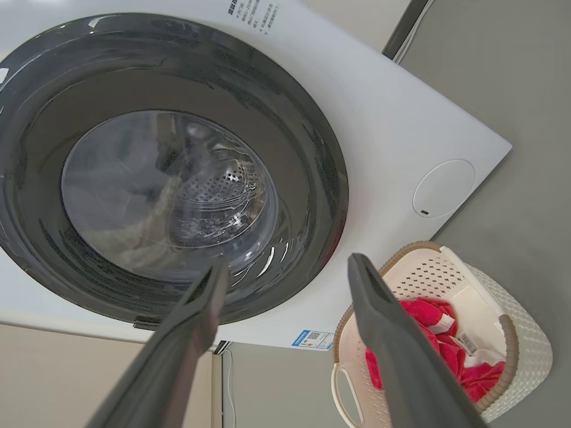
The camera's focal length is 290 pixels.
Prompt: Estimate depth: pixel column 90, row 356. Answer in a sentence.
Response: In camera coordinates, pixel column 90, row 356 has a depth of 127.9 cm.

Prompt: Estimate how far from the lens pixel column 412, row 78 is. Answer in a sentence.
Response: From the lens, pixel column 412, row 78 is about 37.1 cm away.

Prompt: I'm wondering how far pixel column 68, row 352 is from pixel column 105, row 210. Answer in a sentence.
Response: The estimated distance from pixel column 68, row 352 to pixel column 105, row 210 is 122.1 cm.

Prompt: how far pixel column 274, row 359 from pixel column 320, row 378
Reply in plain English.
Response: Straight-line distance, pixel column 274, row 359 to pixel column 320, row 378: 29.5 cm.

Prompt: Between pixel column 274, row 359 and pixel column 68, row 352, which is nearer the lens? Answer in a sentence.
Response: Comparing how far pixel column 68, row 352 and pixel column 274, row 359 are from the camera, the nearer is pixel column 274, row 359.

